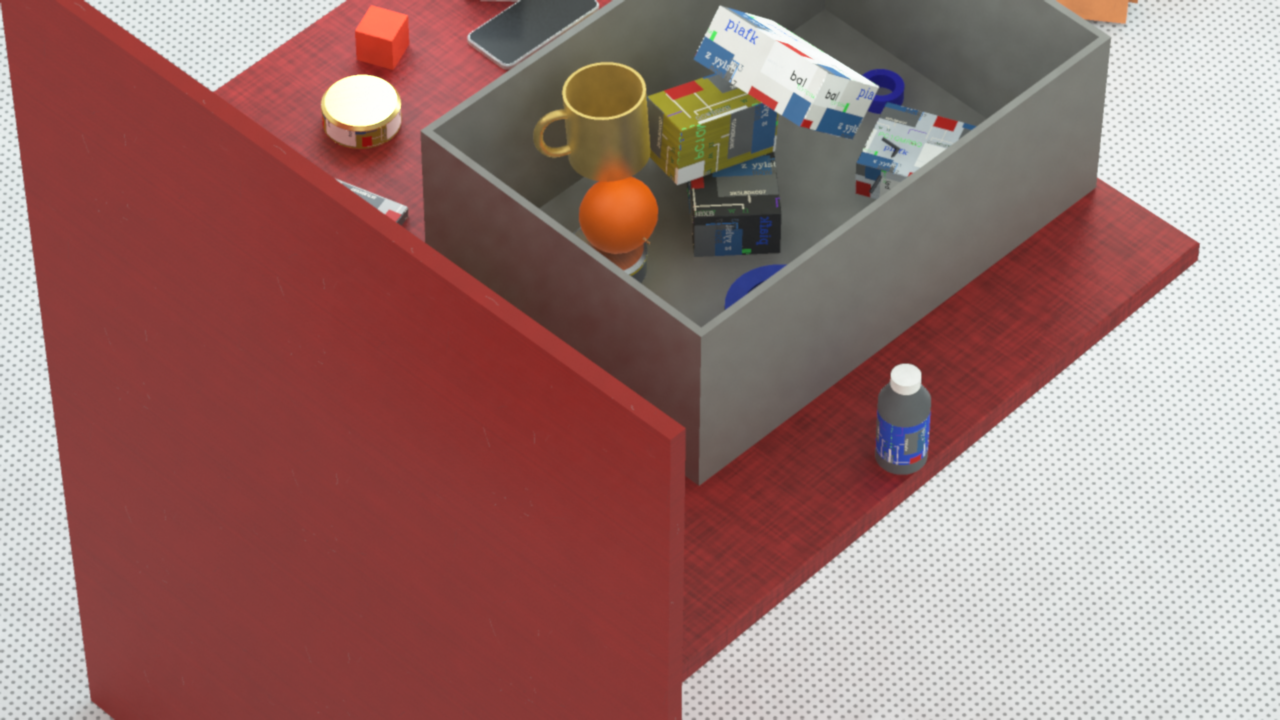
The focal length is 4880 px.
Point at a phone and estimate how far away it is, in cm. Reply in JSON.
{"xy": [528, 28], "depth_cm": 533.7}
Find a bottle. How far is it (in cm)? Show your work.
Location: (903, 422)
Opposite edges: (877, 418), (929, 420)
Apparent span = sqrt((929 - 877)**2 + (420 - 418)**2) = 52 px
Physical span ~ 5.2 cm
Depth = focal length * physical span / apparent span = 4880 * 5.2 / 52 = 488.0 cm
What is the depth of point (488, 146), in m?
5.021
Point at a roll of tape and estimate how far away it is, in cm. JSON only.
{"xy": [888, 83], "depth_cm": 527.5}
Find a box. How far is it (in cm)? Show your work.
Location: (786, 73)
Opposite edges: (710, 26), (861, 120)
Apparent span = sqrt((861 - 710)**2 + (120 - 26)**2) = 178 px
Physical span ~ 18.4 cm
Depth = focal length * physical span / apparent span = 4880 * 18.4 / 178 = 504.4 cm
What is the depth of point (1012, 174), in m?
5.029
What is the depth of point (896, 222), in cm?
490.2
